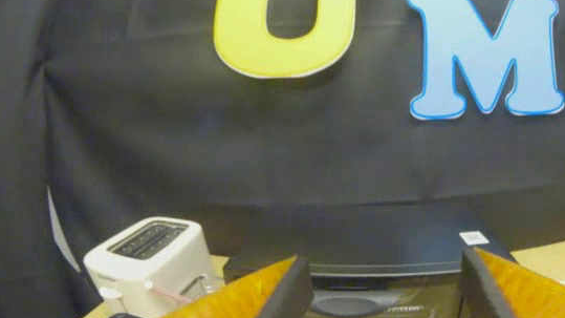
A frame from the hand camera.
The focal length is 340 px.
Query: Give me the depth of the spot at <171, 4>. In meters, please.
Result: 0.691 meters
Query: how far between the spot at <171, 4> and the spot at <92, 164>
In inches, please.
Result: 19.0 inches
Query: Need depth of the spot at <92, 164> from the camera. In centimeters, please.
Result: 77.6 centimeters
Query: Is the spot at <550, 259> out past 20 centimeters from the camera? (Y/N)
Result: Y
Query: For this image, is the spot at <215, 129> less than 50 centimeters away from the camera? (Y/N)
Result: N
